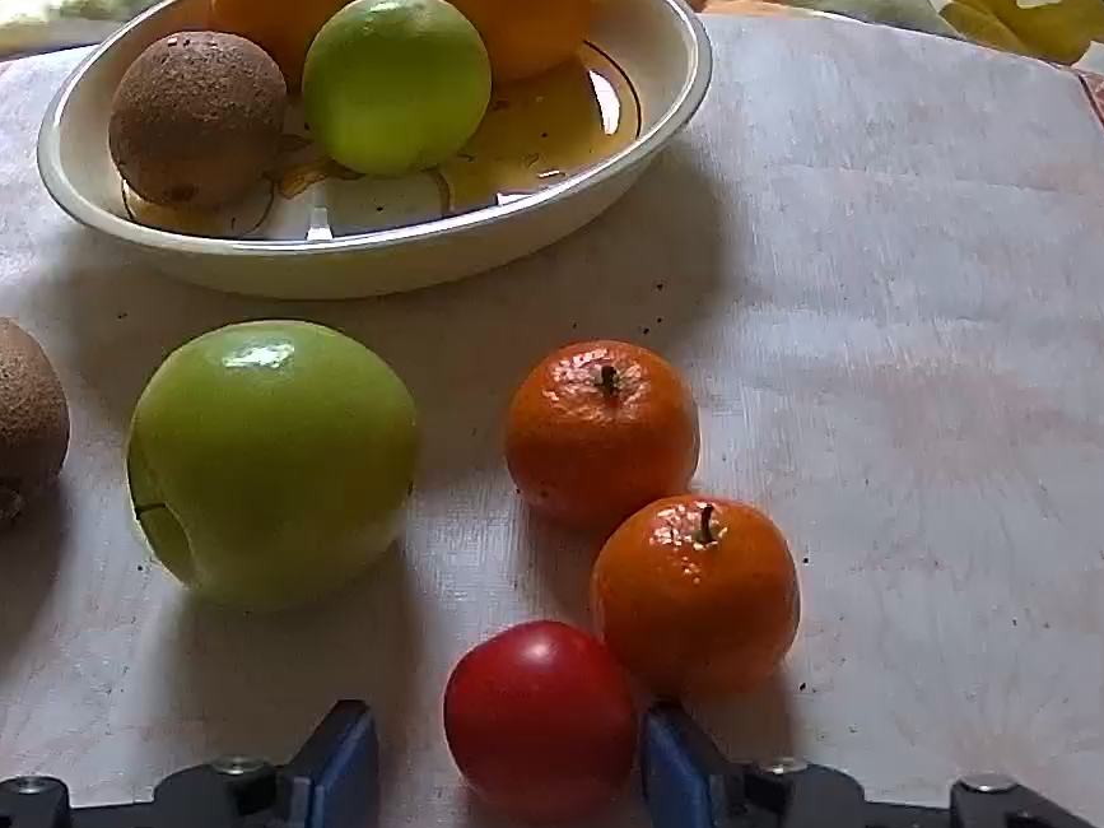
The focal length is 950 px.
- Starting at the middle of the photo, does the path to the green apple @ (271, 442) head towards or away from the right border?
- away from
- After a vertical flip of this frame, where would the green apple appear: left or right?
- left
